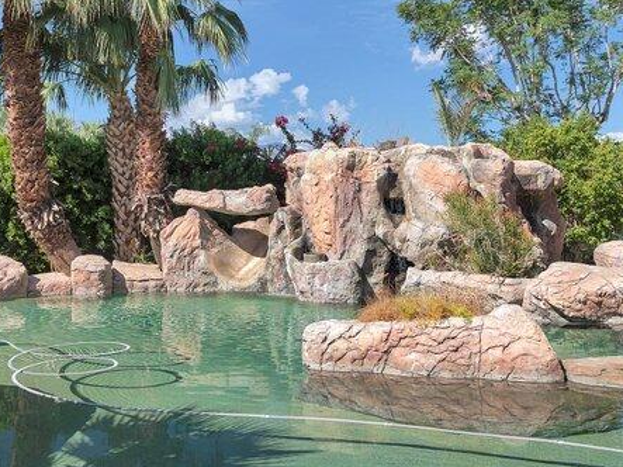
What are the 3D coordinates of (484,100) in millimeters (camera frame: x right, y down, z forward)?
(5585, -4348, 27651)

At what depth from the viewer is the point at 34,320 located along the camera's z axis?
12163 mm

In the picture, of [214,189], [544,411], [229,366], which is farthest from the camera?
[214,189]

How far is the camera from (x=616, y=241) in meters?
16.6

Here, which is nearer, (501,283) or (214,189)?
(501,283)

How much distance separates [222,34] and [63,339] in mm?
9464

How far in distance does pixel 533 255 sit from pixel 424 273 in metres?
1.73

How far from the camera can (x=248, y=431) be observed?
20.6 ft

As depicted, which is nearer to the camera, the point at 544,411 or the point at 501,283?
the point at 544,411

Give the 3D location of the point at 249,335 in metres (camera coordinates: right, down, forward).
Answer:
(-0.84, 1.36, 11.03)

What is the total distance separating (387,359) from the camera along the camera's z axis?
28.0ft

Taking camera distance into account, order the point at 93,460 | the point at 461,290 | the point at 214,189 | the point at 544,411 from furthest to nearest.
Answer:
the point at 214,189 > the point at 461,290 > the point at 544,411 > the point at 93,460

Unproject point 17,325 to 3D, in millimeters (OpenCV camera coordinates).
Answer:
(-4215, 1317, 11572)

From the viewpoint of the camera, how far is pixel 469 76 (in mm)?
27446

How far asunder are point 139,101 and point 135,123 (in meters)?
0.47

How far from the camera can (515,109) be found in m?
27.5

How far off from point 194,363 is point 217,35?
33.9 ft

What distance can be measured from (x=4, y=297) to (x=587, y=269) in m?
9.76

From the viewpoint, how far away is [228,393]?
7.52 m

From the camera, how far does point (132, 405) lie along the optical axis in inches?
272

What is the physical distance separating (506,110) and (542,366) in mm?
20729

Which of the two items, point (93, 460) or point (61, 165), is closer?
point (93, 460)

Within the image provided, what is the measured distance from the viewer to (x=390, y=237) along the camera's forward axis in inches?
583
